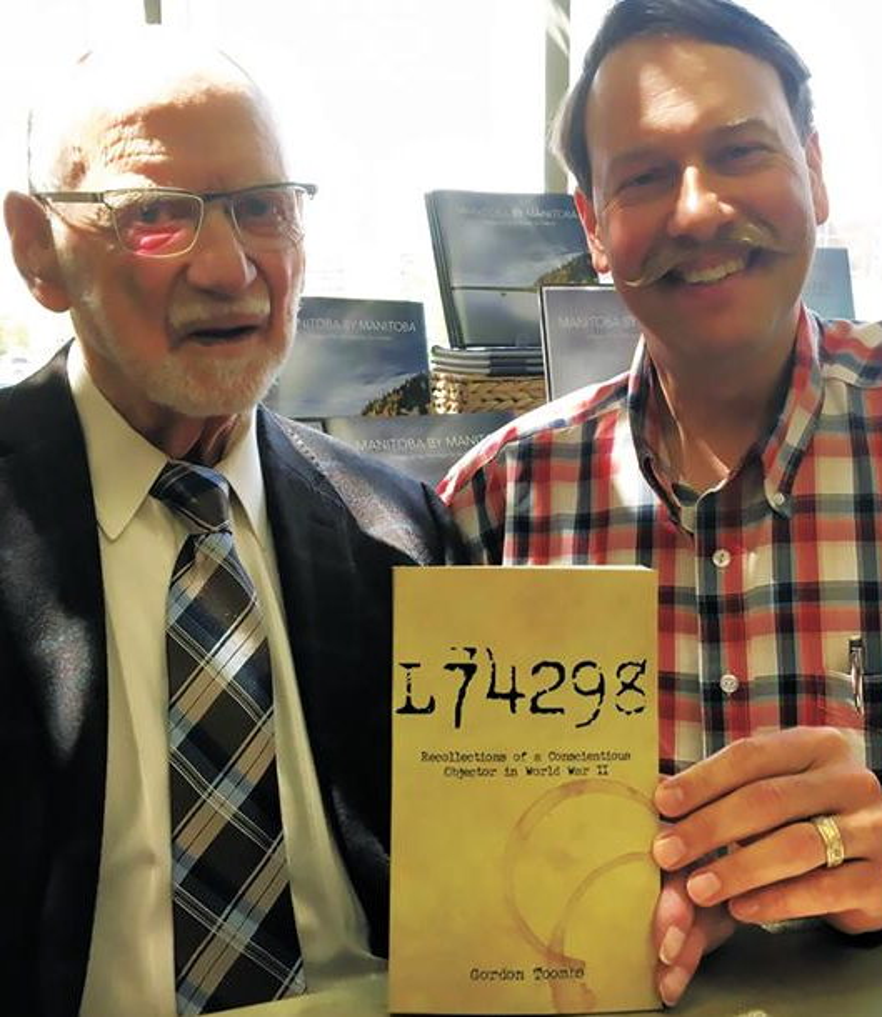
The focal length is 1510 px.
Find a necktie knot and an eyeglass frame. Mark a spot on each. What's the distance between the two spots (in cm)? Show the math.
Necktie knot: at (195, 495), depth ~ 75.3 cm
Eyeglass frame: at (167, 190), depth ~ 73.3 cm
Offset in the image plane ~ 14.9 cm
Depth offset = 75.3 - 73.3 = 2.0 cm
Distance = sqrt(offset in the image plane**2 + depth offset**2) = sqrt(14.9**2 + 2.0**2) = 15.0 cm
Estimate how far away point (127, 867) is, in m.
0.698
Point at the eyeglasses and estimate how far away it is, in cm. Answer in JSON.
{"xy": [187, 212], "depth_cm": 74.2}
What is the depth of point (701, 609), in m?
0.809
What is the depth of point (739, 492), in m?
0.826
